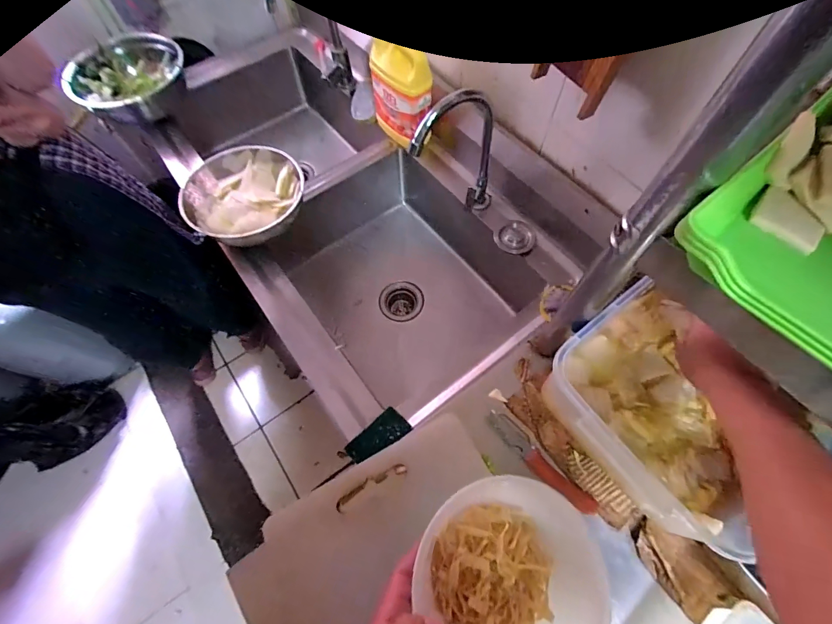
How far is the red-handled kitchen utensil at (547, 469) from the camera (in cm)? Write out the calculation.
Edge pixels: (491, 410), (593, 514)
Actual size: about 19.3 cm
Apparent size = sqrt((593 - 491)^2 + (514 - 410)^2) = 146 px
Focal length: about 370 px
Depth = focal length * actual size / apparent size = 370 * 19.3 / 146 = 48.9 cm
